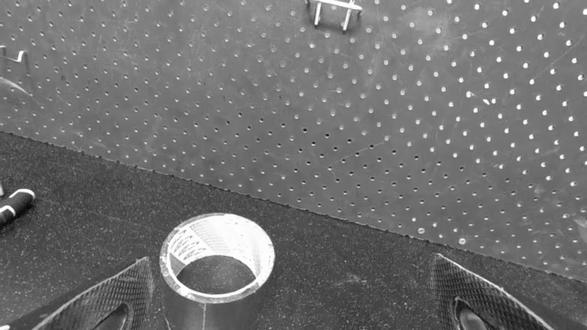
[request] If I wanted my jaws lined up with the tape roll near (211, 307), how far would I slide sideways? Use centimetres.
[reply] Should be 5.4 cm to the left.
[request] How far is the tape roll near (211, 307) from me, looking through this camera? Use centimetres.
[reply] 19.6 cm from the camera.
